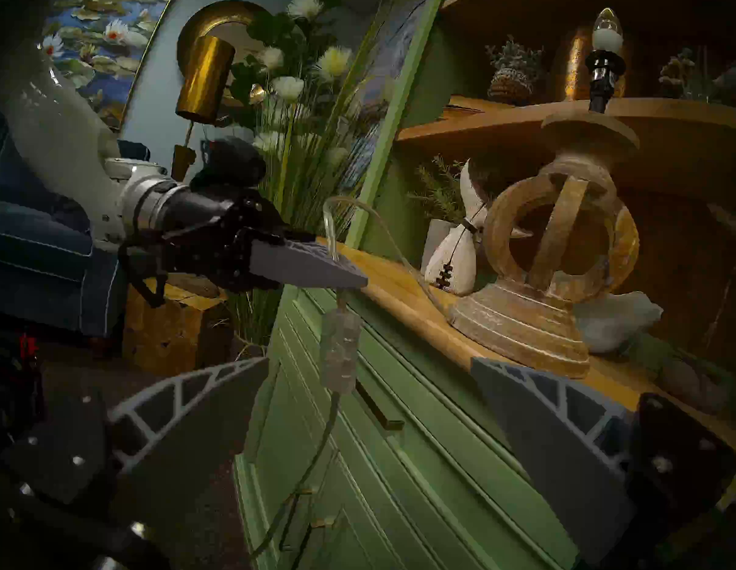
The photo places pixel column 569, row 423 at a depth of six centimetres.
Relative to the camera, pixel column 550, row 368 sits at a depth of twenty-two centimetres.
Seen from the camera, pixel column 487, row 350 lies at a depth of twenty-three centimetres.
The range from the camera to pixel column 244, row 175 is twenty-two centimetres.
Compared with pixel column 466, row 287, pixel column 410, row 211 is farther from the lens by twenty-eight centimetres.
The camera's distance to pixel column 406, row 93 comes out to seventy centimetres.
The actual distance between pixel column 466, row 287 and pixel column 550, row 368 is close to thirty centimetres.
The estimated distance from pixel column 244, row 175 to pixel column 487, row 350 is twenty-three centimetres.
